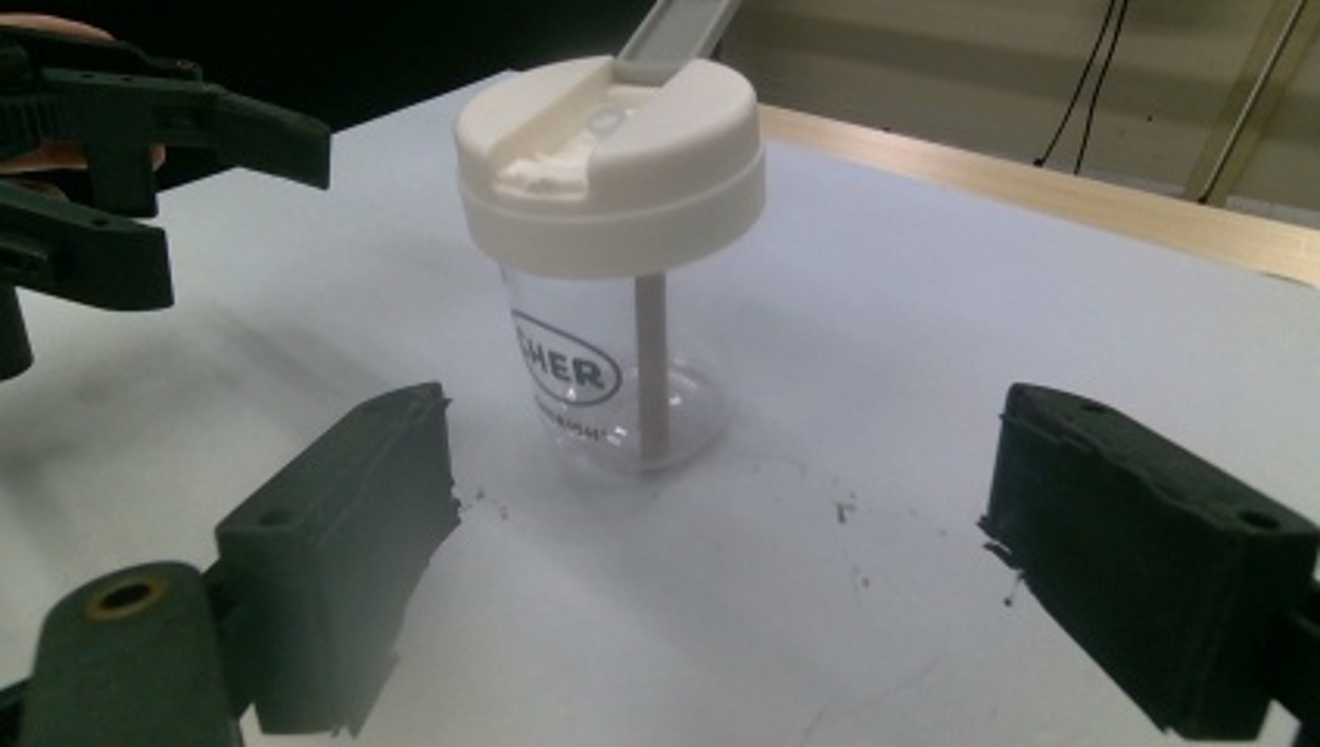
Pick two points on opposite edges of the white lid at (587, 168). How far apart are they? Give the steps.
Actual size ≈ 7.4 cm
Endpoints: (462, 178), (760, 155)
Size in the image = √((760 - 462)² + (178 - 155)²) = 299 px
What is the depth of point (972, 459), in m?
0.22
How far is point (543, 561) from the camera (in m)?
0.20
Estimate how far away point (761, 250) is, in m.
0.33
